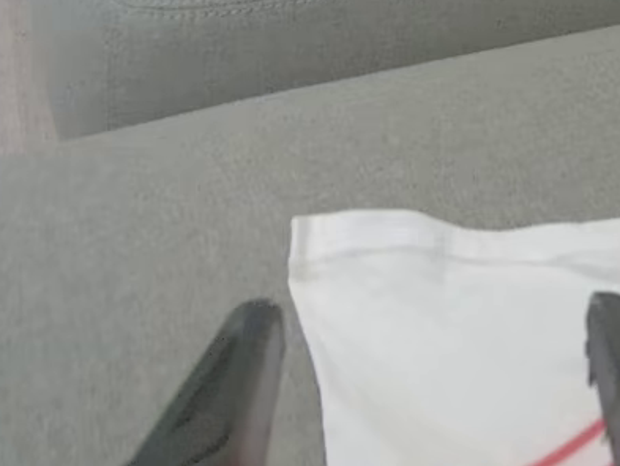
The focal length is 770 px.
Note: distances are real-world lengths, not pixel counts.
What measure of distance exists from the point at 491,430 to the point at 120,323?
0.420 feet

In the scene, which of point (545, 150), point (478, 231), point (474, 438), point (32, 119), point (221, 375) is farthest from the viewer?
point (32, 119)

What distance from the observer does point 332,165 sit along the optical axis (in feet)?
1.039

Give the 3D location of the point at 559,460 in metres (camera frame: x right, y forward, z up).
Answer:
(0.072, 0.216, -0.066)

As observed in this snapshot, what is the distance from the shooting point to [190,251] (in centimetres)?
29.0

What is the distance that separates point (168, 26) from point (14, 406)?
27.3cm

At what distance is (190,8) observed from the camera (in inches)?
18.22

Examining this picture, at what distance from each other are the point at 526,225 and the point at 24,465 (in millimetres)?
183

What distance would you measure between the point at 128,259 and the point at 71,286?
21 mm

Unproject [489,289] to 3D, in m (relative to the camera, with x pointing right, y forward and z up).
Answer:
(0.061, 0.258, -0.019)

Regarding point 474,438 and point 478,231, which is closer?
point 474,438

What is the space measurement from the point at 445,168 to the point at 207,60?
211mm

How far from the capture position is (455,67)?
36.6 cm

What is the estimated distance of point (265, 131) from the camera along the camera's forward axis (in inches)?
13.43

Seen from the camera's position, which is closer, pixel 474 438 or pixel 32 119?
pixel 474 438

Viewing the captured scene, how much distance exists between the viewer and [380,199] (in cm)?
29.9

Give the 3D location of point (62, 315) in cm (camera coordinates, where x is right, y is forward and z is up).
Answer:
(-8.3, 27.5, -2.8)

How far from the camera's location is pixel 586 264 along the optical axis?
10.16 inches

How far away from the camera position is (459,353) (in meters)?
0.244

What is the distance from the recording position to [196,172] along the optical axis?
12.79 inches

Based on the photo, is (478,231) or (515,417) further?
(478,231)

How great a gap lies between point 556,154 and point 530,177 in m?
0.020

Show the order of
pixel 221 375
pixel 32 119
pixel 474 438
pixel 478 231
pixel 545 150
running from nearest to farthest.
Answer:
pixel 221 375 < pixel 474 438 < pixel 478 231 < pixel 545 150 < pixel 32 119
